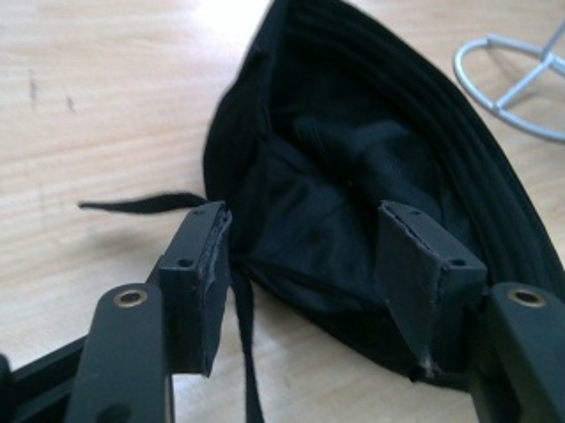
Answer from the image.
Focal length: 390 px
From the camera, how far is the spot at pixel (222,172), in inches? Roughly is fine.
7 inches
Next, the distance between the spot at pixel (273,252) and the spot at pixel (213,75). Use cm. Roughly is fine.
16 centimetres
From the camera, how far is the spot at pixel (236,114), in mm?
163 millimetres
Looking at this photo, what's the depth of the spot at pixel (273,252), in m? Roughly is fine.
0.19 metres
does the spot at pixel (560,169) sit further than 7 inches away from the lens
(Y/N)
Y
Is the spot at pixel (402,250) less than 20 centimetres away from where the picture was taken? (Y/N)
Y
